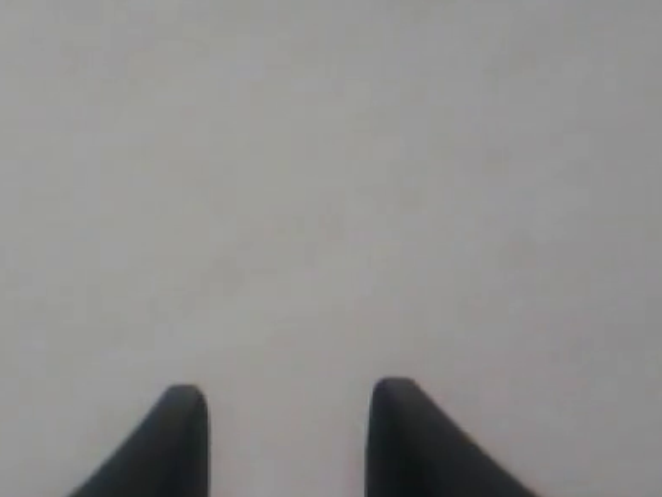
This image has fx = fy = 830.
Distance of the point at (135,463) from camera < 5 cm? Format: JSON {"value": false}
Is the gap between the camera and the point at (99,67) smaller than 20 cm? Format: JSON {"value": false}
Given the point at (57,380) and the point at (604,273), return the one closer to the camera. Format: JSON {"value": "point at (604,273)"}
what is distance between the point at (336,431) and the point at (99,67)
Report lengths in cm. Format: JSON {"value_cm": 17.5}
